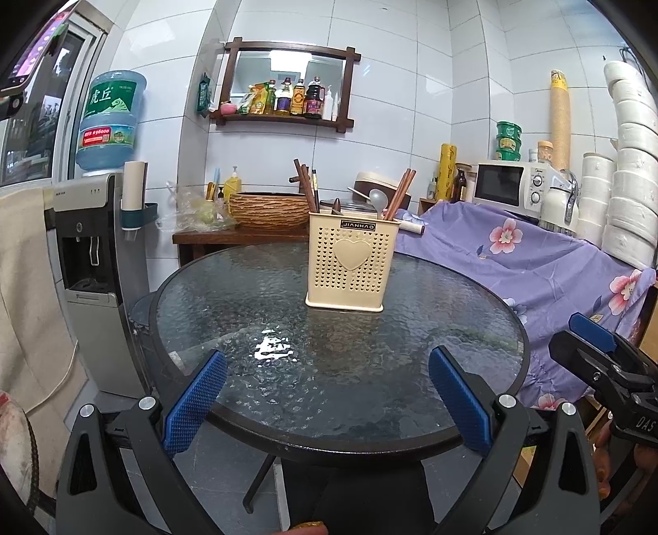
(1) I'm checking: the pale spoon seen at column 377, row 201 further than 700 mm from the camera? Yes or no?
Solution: No.
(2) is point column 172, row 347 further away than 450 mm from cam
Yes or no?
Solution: No.
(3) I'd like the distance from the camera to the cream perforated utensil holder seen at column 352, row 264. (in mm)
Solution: It's 391 mm away.
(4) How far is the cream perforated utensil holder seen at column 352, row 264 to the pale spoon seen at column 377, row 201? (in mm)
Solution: About 123 mm.
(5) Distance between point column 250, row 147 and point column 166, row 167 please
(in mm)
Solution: I'd say 517 mm.
